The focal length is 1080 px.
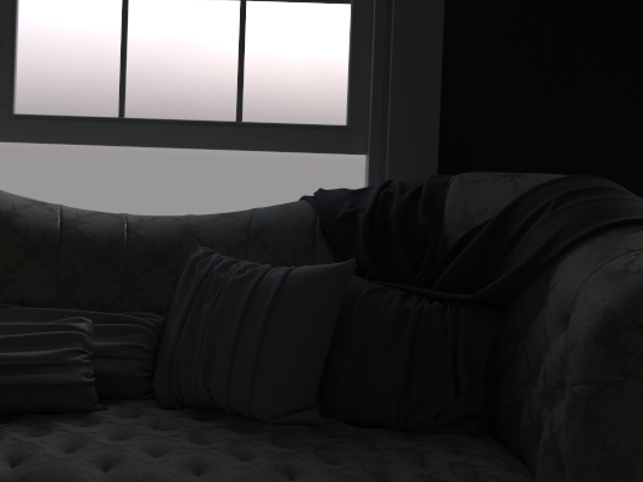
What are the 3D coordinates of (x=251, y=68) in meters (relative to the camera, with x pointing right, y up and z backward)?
(-0.25, 0.63, -3.89)

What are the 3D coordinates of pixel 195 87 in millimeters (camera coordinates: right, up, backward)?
(-457, 560, -3880)

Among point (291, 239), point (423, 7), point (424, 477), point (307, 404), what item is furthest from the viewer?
point (423, 7)

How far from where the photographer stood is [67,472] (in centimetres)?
237

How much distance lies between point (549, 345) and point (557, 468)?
306 millimetres

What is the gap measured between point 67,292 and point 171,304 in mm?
315

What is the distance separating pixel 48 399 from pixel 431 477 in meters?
1.02

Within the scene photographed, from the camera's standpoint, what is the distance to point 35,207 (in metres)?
3.35

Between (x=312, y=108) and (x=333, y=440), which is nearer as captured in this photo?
(x=333, y=440)

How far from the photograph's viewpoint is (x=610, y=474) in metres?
2.38

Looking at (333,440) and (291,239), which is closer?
(333,440)

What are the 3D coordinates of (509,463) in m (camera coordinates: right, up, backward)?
(0.45, -0.53, -2.67)

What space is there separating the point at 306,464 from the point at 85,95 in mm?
1883

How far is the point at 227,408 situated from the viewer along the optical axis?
291 cm

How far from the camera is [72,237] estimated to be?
328 centimetres

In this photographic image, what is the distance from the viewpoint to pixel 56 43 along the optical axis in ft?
12.6

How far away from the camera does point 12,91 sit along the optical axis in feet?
12.5

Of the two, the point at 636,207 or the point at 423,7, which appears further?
the point at 423,7

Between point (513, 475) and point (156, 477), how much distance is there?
32.2 inches

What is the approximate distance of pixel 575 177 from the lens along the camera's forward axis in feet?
9.92

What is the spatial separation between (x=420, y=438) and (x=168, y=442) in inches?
26.2

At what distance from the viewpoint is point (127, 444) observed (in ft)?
8.42

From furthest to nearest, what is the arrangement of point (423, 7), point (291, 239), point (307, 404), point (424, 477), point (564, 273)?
point (423, 7)
point (291, 239)
point (307, 404)
point (564, 273)
point (424, 477)
